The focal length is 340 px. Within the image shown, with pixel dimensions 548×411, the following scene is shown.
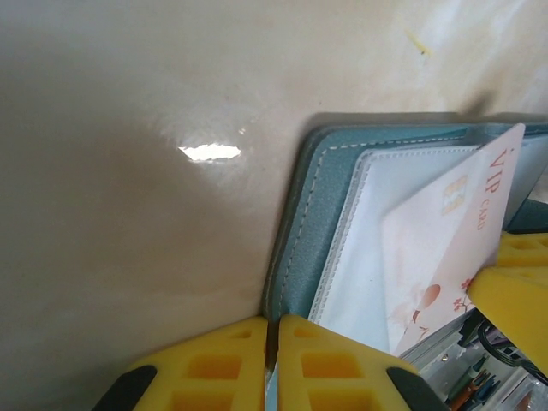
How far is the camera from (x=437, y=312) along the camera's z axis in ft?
0.442

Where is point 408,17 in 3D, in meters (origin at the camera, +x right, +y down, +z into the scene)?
(0.027, -0.036, 0.063)

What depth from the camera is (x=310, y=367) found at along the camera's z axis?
0.230ft

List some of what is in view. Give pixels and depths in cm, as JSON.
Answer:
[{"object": "pale pink-white credit card", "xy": [454, 232], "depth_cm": 10.7}]

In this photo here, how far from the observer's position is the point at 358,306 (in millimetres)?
99

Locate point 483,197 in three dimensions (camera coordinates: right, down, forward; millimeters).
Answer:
(68, -3, 105)

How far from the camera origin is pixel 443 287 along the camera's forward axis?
12.5 cm

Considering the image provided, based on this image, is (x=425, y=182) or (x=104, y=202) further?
(x=425, y=182)

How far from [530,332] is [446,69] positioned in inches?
3.98

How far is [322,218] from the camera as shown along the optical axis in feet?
0.240

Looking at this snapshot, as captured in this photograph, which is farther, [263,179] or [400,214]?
[400,214]

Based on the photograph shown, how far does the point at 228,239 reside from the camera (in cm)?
6.6

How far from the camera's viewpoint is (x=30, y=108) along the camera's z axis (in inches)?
1.43

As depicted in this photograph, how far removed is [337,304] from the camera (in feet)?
0.305

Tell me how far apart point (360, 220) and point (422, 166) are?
2.0 centimetres

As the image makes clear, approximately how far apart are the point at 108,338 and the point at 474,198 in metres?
0.105

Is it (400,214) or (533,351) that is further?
(533,351)
